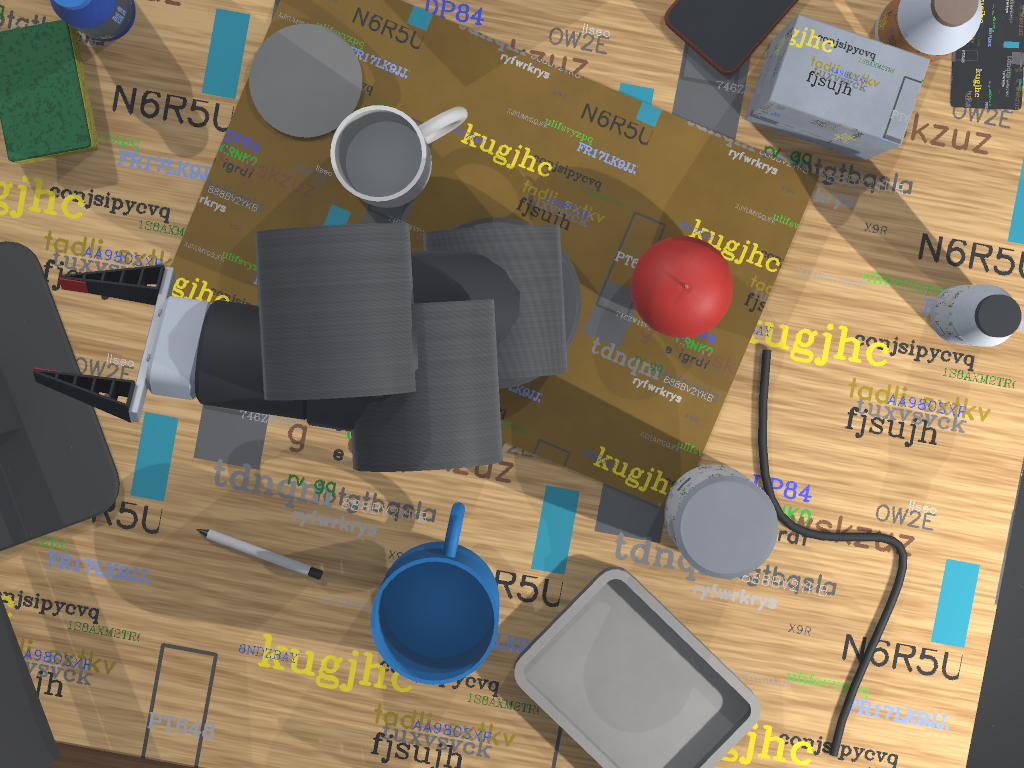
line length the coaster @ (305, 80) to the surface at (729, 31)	0.3 metres
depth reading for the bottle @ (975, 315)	1.5 metres
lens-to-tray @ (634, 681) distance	1.6 metres
